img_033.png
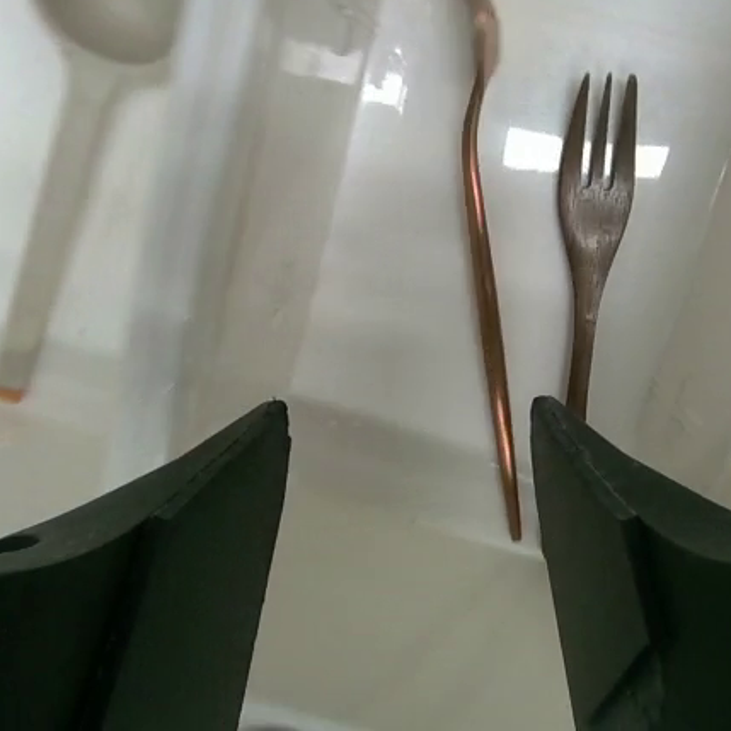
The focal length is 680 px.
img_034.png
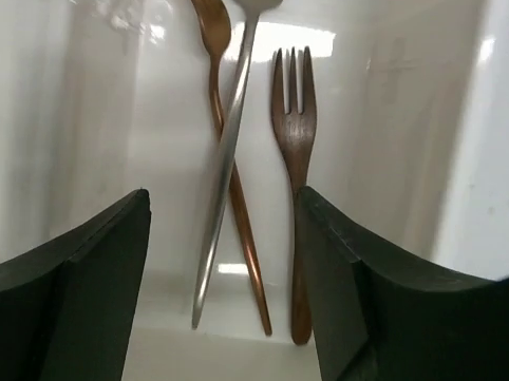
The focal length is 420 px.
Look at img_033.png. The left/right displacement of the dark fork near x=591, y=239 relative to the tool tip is 5.6 centimetres right.
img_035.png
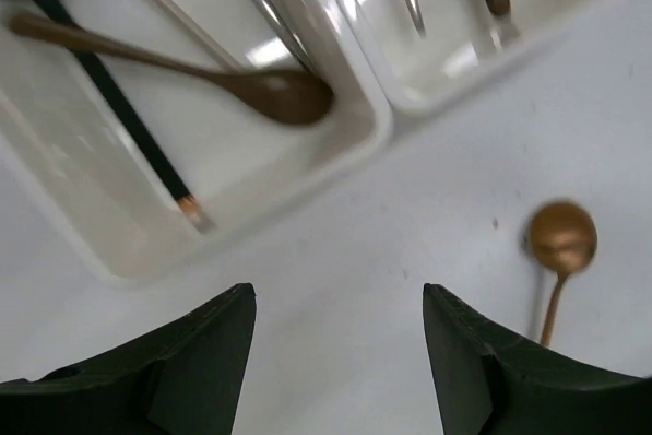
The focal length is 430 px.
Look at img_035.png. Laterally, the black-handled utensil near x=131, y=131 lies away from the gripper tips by 11.9 centimetres left.
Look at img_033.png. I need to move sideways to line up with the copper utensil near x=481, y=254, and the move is 2.1 centimetres right.
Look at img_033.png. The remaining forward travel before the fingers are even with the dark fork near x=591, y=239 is 7.8 centimetres.
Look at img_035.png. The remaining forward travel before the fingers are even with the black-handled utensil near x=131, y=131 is 12.1 centimetres.
